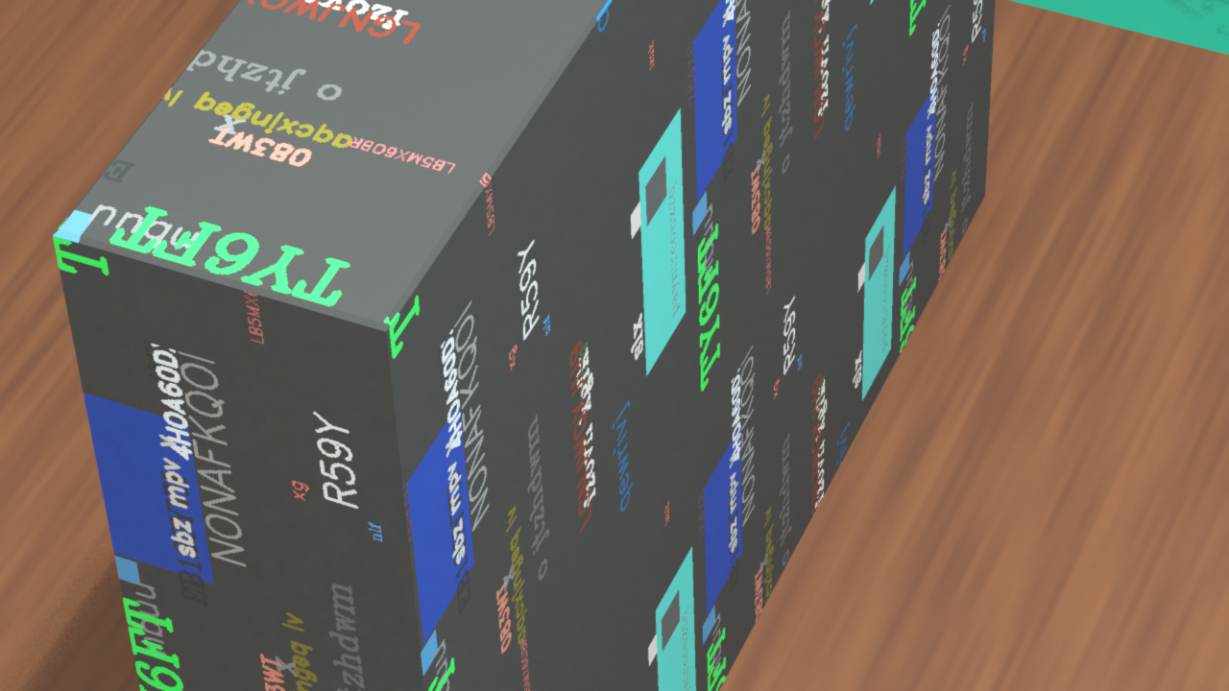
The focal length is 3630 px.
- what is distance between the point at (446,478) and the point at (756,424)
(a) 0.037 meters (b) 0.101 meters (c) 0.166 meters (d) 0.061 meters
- c
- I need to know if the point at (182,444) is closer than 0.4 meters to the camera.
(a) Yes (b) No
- b
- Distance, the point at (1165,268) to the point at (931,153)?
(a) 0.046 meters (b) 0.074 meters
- b
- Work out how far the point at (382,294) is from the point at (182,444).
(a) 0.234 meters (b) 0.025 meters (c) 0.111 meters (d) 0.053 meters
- d
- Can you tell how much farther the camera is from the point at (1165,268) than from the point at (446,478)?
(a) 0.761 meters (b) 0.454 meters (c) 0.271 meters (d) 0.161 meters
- c
